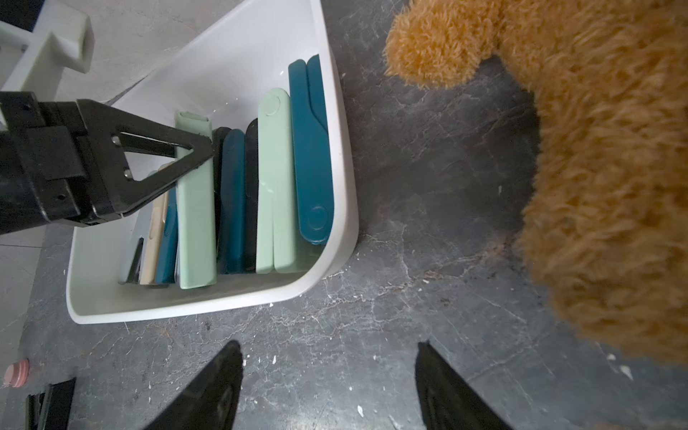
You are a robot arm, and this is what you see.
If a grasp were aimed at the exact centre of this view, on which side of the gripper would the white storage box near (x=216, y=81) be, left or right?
left

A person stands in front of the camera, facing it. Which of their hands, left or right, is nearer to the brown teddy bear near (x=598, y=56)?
left

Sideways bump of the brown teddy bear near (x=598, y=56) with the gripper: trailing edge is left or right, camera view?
left

